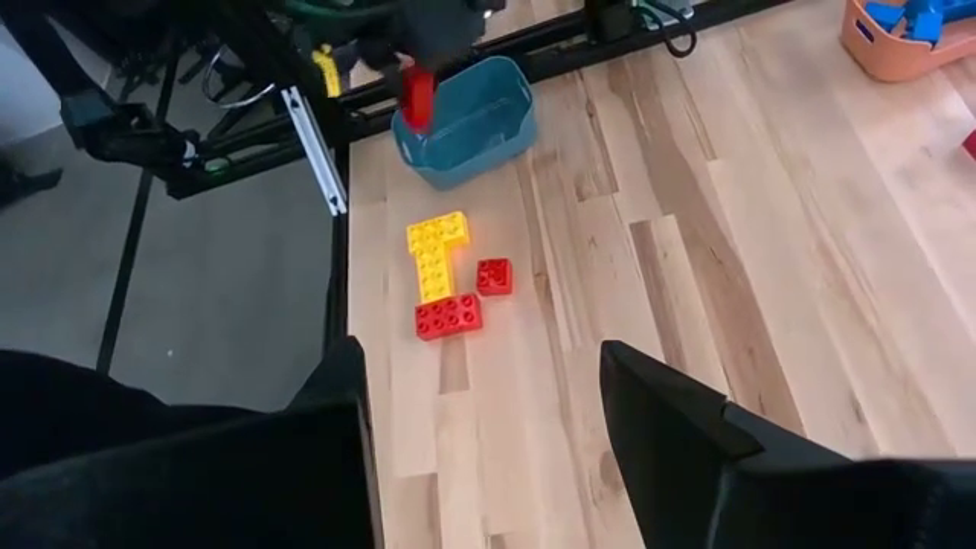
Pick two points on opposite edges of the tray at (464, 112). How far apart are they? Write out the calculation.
Actual span ≈ 11.7 cm
Opposite edges: (443, 80), (492, 168)
Span in pixels = √((492 − 443)² + (168 − 80)²) = 101 px
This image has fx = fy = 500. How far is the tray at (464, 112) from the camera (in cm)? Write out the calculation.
Distance from the camera = focal length × actual span ÷ span in pixels = 500 × 11.7 ÷ 101 = 57.9 cm
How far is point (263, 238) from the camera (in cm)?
183.3
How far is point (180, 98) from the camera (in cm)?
237.1
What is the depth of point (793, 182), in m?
0.46
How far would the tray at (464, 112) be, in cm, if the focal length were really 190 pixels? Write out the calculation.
Distance from the camera = focal length × actual span ÷ span in pixels = 190 × 11.7 ÷ 101 = 22.0 cm
